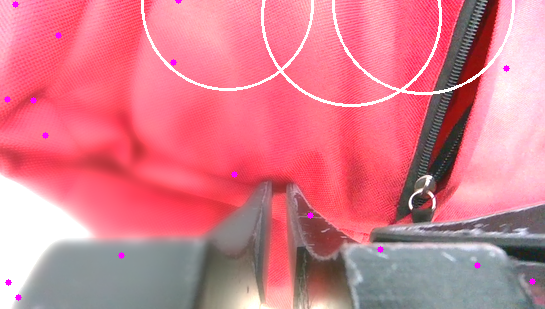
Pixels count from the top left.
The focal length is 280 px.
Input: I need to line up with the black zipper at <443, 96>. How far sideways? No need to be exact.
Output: With respect to the gripper tips, the lateral displacement of the black zipper at <443, 96> is 8cm to the right.
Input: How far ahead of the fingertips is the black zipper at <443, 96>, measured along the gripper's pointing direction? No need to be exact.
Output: The gripper's remaining advance to be level with the black zipper at <443, 96> is 2cm.
